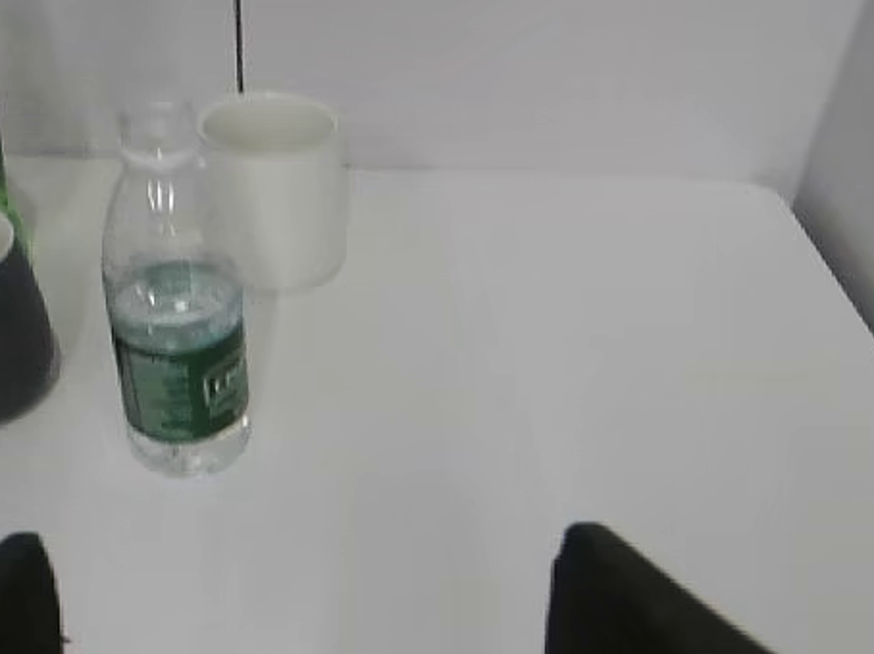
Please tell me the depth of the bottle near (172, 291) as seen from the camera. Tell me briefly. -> 0.365 metres, roughly.
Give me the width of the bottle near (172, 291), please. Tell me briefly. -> About 0.052 metres across.
